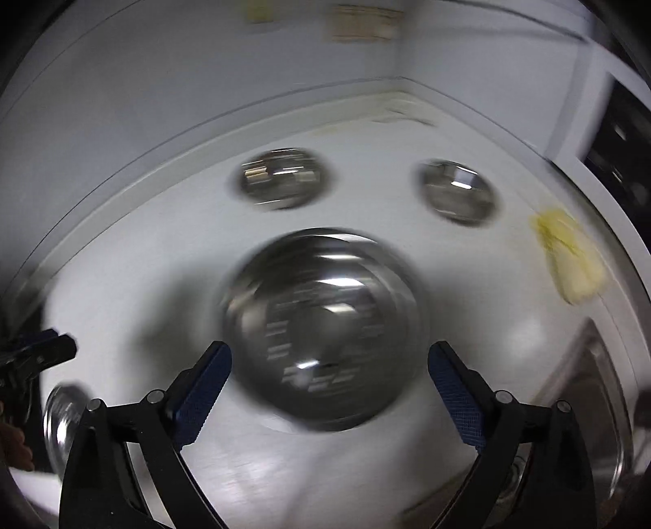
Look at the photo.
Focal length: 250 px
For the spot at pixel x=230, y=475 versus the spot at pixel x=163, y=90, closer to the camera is the spot at pixel x=230, y=475.
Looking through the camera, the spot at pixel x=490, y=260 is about 25.8 centimetres away.
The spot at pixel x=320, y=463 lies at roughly 16.7 centimetres from the camera.
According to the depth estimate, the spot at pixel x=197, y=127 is 33.1 centimetres from the camera.
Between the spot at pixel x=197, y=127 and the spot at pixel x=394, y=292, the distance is 40.3 centimetres.
